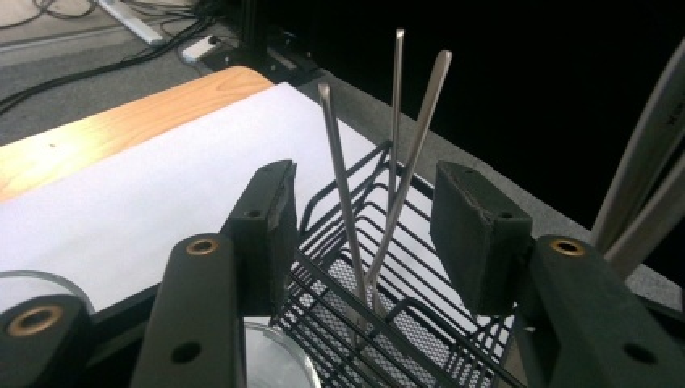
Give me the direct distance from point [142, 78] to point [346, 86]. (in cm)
85.2 centimetres

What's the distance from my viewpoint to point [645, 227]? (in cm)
13.2 centimetres

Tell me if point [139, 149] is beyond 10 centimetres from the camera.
Yes

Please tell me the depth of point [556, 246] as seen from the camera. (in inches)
2.9 inches

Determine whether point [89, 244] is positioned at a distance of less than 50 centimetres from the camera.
Yes

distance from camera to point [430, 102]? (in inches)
6.8 inches

